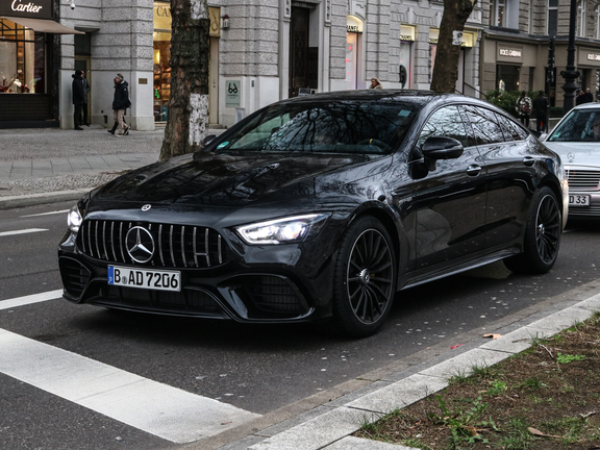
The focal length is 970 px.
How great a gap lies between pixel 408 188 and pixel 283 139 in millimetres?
1006

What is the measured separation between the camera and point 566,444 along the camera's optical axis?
12.1 feet

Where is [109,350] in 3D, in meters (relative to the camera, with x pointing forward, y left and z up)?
(5.59, 1.09, -0.72)

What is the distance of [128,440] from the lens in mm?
4135

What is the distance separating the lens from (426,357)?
17.6 ft

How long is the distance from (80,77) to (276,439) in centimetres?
2660

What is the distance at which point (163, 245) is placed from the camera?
5.42m

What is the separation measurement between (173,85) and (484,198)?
33.6 feet

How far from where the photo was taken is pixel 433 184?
256 inches

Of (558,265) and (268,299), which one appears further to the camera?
(558,265)

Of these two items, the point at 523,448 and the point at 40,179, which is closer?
the point at 523,448

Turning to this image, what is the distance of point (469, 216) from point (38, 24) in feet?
79.6

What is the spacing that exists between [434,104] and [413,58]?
124 feet

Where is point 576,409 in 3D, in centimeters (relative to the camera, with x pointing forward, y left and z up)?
(414, -118, -79)

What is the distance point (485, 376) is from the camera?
182 inches

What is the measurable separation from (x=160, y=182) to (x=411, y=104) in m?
1.97

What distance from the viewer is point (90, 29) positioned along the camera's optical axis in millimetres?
31037

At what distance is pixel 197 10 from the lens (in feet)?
52.4

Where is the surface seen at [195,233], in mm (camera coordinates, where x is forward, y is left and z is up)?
(5338, 573, -48)

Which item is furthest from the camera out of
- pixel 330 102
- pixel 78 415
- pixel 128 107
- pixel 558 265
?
pixel 128 107

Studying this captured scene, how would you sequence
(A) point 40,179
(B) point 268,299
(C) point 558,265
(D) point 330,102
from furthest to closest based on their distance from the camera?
1. (A) point 40,179
2. (C) point 558,265
3. (D) point 330,102
4. (B) point 268,299

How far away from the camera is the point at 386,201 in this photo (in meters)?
5.97

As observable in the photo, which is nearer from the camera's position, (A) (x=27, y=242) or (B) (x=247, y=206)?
(B) (x=247, y=206)
